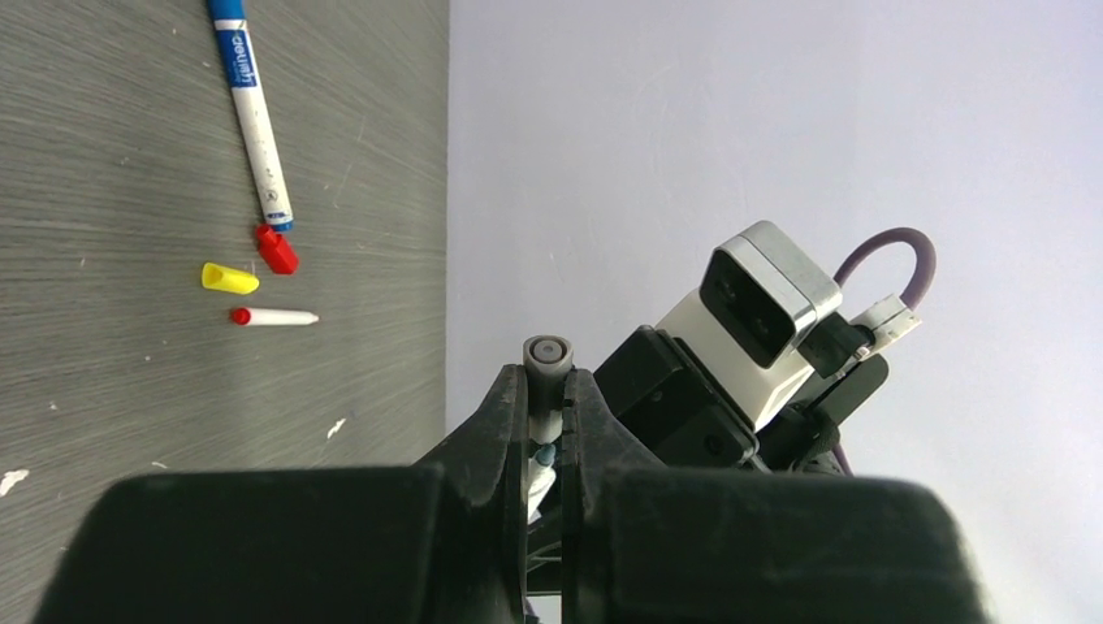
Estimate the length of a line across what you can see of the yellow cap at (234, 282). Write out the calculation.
Real span ≈ 2.9 cm
Opposite edges: (202, 274), (256, 288)
Apparent span = √((256 - 202)² + (288 - 274)²) = 56 px
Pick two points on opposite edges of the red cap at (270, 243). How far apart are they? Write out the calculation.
Real span ≈ 3.2 cm
Opposite edges: (258, 226), (292, 272)
Apparent span = √((292 - 258)² + (272 - 226)²) = 57 px
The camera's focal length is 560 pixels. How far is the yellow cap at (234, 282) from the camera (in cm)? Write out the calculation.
Distance from the camera = focal length × real span / apparent span = 560 × 2.9 / 56 = 29.0 cm
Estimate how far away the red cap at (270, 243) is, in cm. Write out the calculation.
Distance from the camera = focal length × real span / apparent span = 560 × 3.2 / 57 = 31.4 cm
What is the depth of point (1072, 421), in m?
0.66
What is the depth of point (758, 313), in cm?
20.2
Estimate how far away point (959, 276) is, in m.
0.66
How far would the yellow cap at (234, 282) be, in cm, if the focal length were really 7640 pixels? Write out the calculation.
Distance from the camera = focal length × real span / apparent span = 7640 × 2.9 / 56 = 395.6 cm
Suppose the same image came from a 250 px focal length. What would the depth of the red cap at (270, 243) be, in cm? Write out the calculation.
Distance from the camera = focal length × real span / apparent span = 250 × 3.2 / 57 = 14.0 cm
